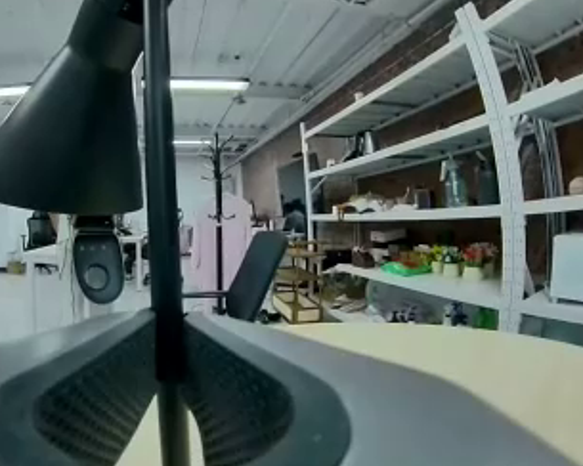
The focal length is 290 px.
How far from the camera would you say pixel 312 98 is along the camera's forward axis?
3.75m

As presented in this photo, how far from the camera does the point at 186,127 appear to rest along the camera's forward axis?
4386mm

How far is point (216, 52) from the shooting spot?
2.77m

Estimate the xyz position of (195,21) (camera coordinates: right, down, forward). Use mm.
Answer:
(-751, -1971, 2163)

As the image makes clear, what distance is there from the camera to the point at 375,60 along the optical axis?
2.77 m

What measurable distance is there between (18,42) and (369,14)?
3.60 m

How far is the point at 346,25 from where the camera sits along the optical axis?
2.64 metres

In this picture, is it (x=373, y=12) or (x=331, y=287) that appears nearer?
(x=373, y=12)

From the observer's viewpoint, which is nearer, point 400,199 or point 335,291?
point 400,199

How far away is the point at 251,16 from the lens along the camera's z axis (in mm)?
2263

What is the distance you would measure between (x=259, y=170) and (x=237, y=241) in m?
3.62

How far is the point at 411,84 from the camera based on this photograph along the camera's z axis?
185.6 cm

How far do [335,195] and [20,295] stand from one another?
4.08 meters

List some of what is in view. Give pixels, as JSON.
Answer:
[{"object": "thin stem", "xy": [159, 170]}]

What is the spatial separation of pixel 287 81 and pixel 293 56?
670mm

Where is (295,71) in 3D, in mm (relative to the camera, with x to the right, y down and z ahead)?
(166, -2072, 3546)

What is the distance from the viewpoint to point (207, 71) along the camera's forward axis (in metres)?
3.17

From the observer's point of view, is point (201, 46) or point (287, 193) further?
point (287, 193)
